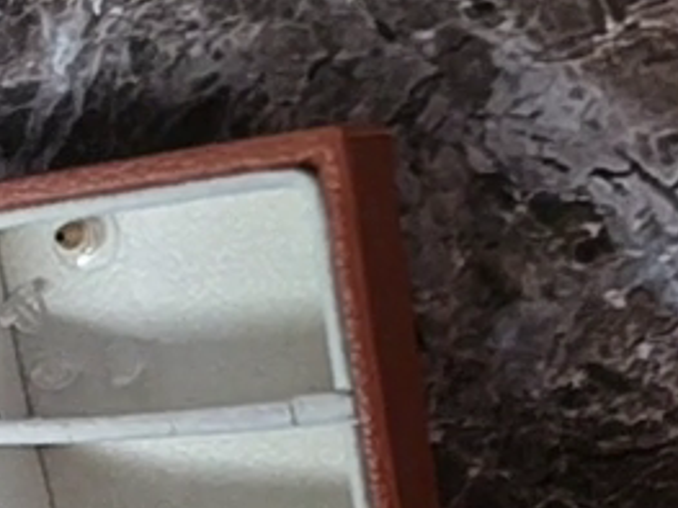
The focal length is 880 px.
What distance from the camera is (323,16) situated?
0.106 meters

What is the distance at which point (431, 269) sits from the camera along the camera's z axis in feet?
0.351

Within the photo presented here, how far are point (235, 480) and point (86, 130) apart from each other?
5.1 centimetres

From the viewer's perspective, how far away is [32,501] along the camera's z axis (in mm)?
116

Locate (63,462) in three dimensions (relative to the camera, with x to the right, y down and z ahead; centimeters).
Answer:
(-3.9, 3.0, 12.0)

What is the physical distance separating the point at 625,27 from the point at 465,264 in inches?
1.35

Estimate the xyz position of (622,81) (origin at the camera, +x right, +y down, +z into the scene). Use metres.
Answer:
(0.033, -0.020, 0.098)

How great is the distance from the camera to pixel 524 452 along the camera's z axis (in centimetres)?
10.8

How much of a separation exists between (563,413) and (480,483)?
0.047 ft

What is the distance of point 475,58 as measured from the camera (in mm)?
102

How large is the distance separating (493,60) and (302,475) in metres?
0.057

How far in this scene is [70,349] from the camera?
0.380ft

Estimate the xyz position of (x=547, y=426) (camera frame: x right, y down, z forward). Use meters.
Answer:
(0.026, 0.022, 0.107)

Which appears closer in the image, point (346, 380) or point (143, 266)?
point (346, 380)

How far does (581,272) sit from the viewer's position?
0.103 m

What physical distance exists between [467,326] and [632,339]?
0.067 ft

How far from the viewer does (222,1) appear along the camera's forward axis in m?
0.108

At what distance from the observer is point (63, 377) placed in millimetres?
115

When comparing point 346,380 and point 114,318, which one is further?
point 114,318

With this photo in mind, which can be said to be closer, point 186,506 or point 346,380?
point 346,380
